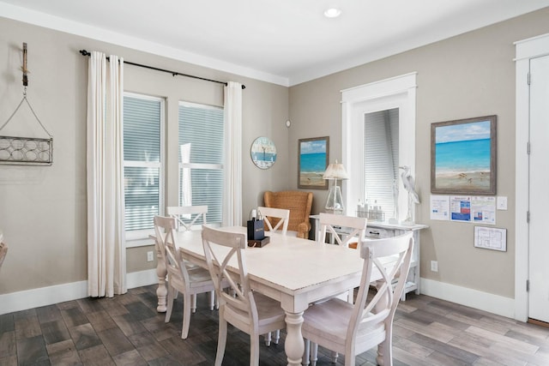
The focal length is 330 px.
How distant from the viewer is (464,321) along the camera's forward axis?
2945mm

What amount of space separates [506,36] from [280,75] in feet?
9.52

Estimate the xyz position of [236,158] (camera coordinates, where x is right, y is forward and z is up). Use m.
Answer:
(-0.52, 4.51, 0.34)

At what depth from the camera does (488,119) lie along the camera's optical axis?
124 inches

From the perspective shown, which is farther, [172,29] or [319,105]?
[319,105]

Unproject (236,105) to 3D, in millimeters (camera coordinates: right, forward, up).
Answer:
(-520, 4543, 1052)

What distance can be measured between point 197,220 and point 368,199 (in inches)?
89.0

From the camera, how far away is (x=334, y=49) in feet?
13.3

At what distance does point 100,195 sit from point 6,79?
1.33 meters

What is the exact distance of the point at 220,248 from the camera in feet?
8.16

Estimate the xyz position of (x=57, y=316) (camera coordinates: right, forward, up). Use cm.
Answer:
(-194, 299, -120)

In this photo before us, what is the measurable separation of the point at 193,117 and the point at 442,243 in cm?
332

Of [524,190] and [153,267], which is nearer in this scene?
[524,190]

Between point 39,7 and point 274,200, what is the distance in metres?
3.41

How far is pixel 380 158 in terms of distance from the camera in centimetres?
418

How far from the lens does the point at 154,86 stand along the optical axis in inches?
155

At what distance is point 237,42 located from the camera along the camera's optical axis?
3908 mm

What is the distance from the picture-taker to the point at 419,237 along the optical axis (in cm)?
364

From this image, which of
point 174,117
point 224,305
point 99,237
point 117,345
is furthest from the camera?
point 174,117

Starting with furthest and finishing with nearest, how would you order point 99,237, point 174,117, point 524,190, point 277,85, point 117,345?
point 277,85
point 174,117
point 99,237
point 524,190
point 117,345

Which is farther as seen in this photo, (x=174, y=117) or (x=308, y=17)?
(x=174, y=117)

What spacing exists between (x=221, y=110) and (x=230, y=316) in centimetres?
321

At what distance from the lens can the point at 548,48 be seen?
2816 millimetres
